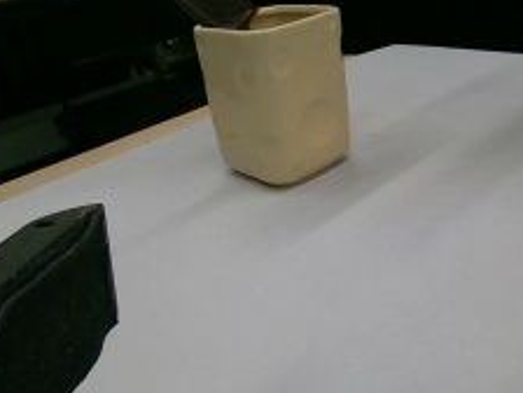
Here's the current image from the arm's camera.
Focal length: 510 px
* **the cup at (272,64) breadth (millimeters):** 97
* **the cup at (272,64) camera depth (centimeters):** 31.7
